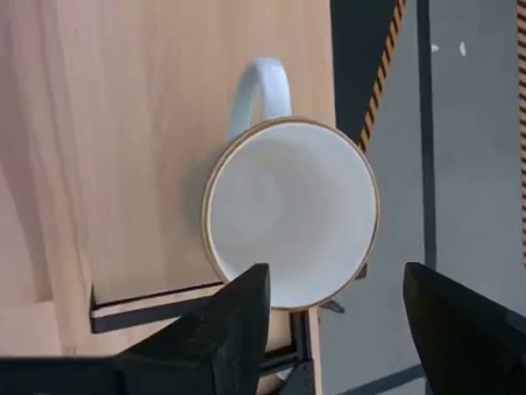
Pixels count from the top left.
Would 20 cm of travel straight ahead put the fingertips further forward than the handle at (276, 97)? Yes.
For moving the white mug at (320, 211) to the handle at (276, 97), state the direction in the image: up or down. Up.
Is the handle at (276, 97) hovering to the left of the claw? Yes.
